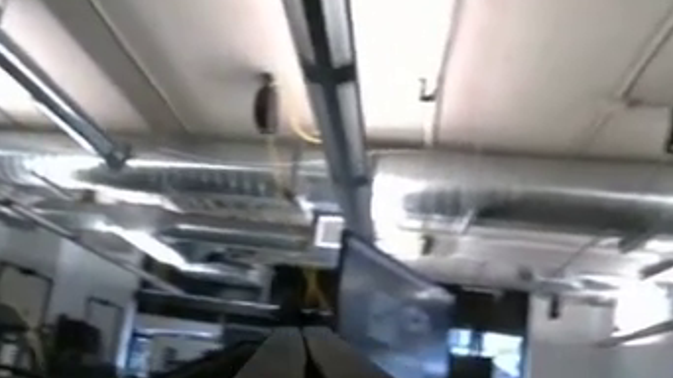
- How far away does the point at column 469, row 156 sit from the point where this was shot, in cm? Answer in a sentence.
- It's about 423 cm away.
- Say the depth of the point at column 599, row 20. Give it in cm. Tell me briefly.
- 305 cm.
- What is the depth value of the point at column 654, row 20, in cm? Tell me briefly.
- 302 cm from the camera.
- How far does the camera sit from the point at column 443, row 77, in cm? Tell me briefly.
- 354 cm, roughly.
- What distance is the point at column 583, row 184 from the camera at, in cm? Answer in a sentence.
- Its depth is about 410 cm.
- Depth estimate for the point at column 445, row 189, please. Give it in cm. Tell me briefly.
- About 420 cm.
